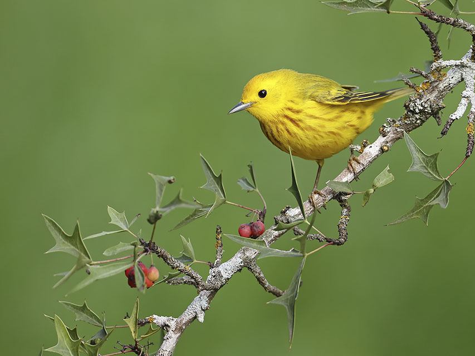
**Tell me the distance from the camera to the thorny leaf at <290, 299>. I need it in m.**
I'd estimate 0.371 m.

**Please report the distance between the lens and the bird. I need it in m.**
The depth is 0.496 m.

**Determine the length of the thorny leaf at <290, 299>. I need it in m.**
Maybe 0.044 m.

